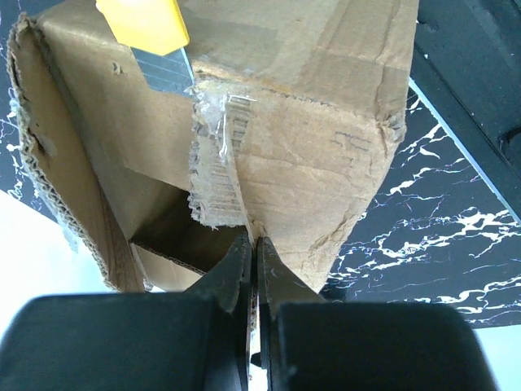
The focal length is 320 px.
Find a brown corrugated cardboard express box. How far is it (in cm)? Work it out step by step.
Location: (286, 134)
Edges: (22, 145), (396, 145)
Size in the image = 396 - 22 = 374 px
Real size ≈ 13.7 cm
Distance = focal length * real size / size in the image = 320 * 13.7 / 374 = 11.7 cm
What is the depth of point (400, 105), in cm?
10.4
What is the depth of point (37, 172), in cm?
12.6
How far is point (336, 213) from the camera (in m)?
0.13
